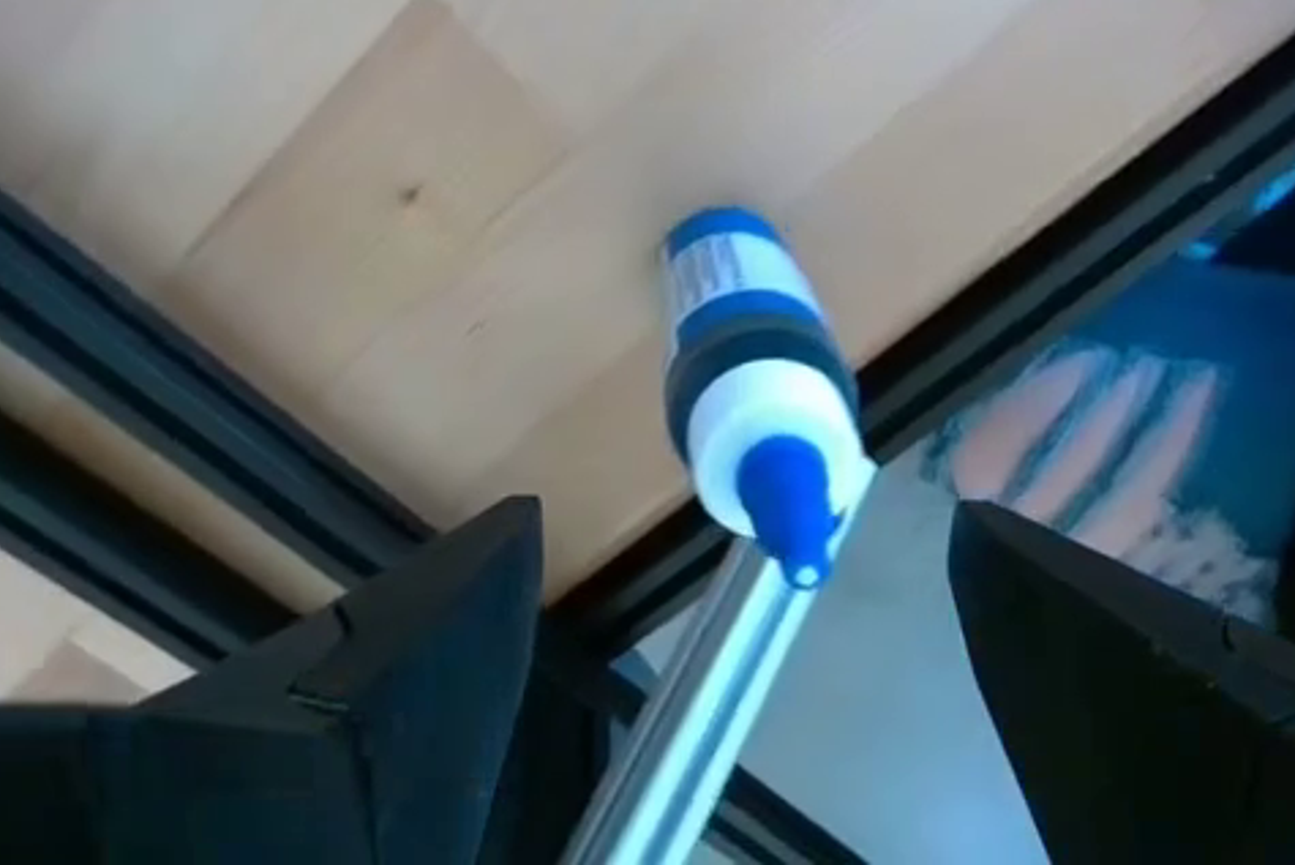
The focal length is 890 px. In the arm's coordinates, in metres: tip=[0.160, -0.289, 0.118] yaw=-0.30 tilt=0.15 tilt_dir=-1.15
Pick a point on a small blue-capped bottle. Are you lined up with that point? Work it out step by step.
Small blue-capped bottle: at (759, 375)
Spot straight below the gripper: (696, 379)
Error right in the picture ≈ 0.010 m
Error up in the picture ≈ 0.003 m
Picture right, in the arm's axes = (cos(yaw), sin(yaw)) = (cos(-0.30), sin(-0.30)) = (0.955, -0.296)
Picture up, in the arm's axes = (-sin(yaw), cos(yaw)) = (0.296, 0.955)
Move = error right × picture right + error up × picture up = 0.010 × (0.955, -0.296) + 0.003 × (0.296, 0.955) = (0.010, 0.000) m
New position = tip + move = (0.160, -0.289) + (0.010, 0.000) = (0.170, -0.289) m
Distance to move = √(0.010² + 0.000²) = 0.010 m
Lined up (within 0.02 m)? 0.010 < 0.02, so yes
